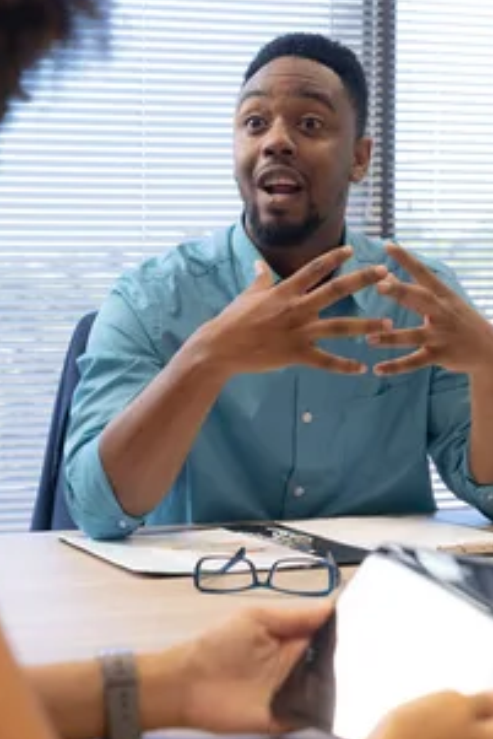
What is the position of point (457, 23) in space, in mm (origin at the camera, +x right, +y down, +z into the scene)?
(540, -885, 3788)

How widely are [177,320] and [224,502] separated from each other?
309 mm

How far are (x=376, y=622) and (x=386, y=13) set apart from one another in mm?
2887

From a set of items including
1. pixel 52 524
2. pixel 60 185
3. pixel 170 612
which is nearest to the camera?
pixel 170 612

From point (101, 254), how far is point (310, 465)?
47.5 inches

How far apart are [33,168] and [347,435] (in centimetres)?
125

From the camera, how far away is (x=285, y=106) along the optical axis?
8.04 ft

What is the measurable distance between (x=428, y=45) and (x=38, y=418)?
138 centimetres

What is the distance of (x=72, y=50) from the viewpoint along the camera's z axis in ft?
2.62

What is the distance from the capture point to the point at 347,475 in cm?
239

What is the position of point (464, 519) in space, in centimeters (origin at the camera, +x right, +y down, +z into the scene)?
(34, 24, 233)

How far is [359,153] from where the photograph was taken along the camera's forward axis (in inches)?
103

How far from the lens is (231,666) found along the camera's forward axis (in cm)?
110

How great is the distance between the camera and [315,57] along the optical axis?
8.32 ft

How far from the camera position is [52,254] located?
132 inches

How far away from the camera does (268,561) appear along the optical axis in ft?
5.78

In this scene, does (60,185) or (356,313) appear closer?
(356,313)

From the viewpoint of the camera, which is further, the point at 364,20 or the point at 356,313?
the point at 364,20

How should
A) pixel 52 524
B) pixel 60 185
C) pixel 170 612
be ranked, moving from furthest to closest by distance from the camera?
pixel 60 185, pixel 52 524, pixel 170 612

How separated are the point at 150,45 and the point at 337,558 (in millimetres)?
1937

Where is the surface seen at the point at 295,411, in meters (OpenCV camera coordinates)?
(0.08, 0.07, 2.38)

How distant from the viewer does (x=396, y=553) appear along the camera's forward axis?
107 cm

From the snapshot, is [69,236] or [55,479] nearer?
[55,479]
